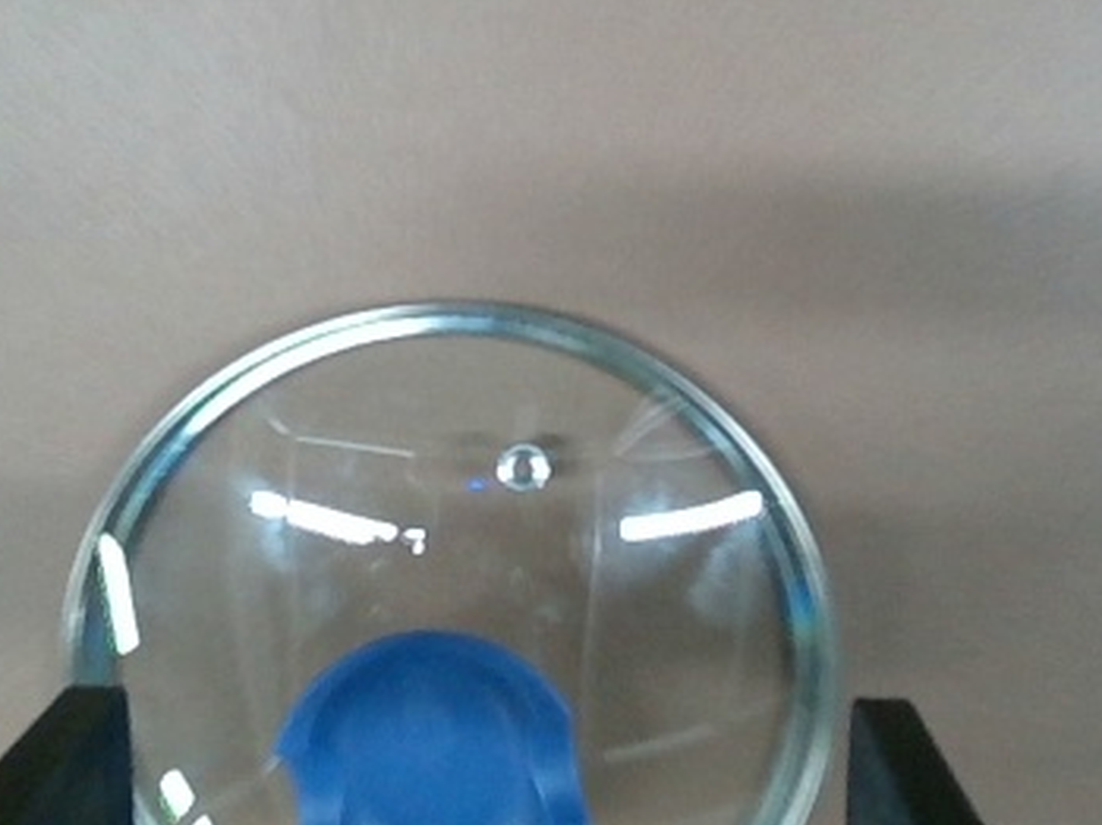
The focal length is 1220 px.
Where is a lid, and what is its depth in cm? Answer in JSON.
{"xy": [448, 590], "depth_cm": 27.5}
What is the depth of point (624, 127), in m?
0.263
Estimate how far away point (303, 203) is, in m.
0.264
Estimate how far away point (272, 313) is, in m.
0.266
